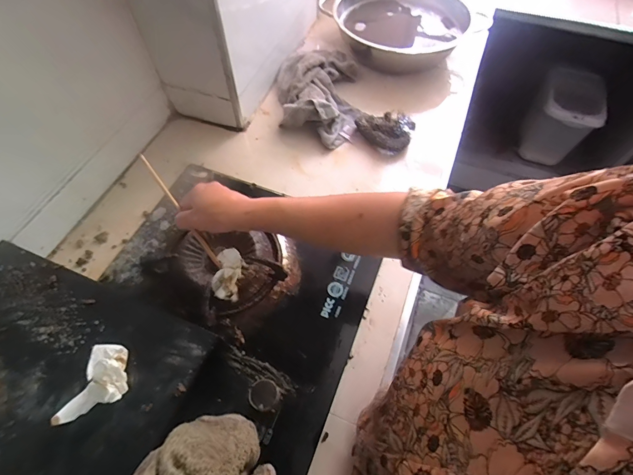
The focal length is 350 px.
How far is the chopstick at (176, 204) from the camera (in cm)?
46.0
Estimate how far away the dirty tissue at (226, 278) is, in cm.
44.5
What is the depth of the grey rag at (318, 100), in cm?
75.7
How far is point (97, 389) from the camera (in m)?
0.345
